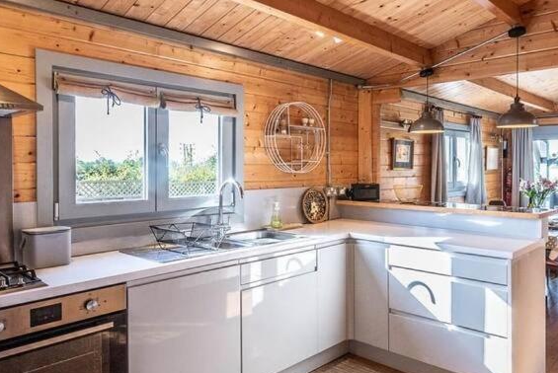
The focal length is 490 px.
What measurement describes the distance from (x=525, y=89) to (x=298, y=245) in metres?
5.07

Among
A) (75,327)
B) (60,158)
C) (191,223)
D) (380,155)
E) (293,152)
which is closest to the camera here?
(75,327)

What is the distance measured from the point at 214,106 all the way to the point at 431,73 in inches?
79.9

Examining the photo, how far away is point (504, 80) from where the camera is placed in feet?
19.2

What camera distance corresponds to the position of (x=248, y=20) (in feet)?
11.0

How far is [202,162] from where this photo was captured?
3555mm

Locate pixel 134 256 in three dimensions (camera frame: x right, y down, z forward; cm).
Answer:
(-76, 39, 279)

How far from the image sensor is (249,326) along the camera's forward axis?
280cm

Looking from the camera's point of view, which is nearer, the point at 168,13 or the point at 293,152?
the point at 168,13

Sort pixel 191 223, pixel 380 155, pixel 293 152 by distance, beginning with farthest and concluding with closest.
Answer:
pixel 380 155 → pixel 293 152 → pixel 191 223

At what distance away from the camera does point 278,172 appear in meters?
4.01

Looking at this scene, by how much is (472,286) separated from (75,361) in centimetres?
205

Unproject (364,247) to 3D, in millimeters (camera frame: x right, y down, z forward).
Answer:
(604, 424, 3343)

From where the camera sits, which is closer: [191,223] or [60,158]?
[60,158]

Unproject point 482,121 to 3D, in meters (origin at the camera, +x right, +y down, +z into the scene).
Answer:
(3.21, -1.02, 7.44)

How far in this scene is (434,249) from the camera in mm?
2908

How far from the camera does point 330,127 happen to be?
4451mm

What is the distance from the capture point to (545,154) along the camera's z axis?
7751 mm

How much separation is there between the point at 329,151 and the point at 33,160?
238 centimetres

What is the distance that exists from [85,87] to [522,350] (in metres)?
2.90

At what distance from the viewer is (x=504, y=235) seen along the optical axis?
319 cm

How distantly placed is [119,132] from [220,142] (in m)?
0.72

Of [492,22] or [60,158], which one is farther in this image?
[492,22]
